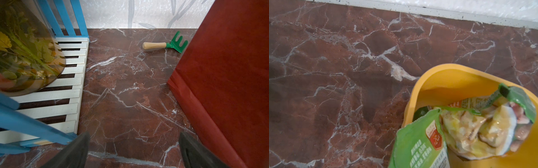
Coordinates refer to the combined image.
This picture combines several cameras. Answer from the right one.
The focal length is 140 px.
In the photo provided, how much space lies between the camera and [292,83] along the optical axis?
6.77 inches

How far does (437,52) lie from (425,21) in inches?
2.19

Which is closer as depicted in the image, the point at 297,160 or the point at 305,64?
the point at 297,160

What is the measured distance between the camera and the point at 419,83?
0.14 metres

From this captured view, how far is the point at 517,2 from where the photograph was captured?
1.039 feet

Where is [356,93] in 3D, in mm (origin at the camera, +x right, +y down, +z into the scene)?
(-65, 12, 191)

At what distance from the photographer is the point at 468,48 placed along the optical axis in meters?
0.27

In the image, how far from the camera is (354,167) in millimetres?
161

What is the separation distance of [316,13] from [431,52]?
0.18 metres

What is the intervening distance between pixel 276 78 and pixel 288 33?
0.06 m

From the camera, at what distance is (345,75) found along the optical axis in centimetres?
19.5

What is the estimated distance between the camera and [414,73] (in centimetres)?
22.4

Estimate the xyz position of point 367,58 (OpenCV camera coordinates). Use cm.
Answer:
(-5.4, -3.4, 21.1)

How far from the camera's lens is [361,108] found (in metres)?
0.19

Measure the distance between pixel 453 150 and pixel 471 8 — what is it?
10.32 inches

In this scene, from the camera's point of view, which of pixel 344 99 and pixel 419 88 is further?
pixel 344 99

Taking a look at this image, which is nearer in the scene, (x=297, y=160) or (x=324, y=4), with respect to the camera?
(x=297, y=160)
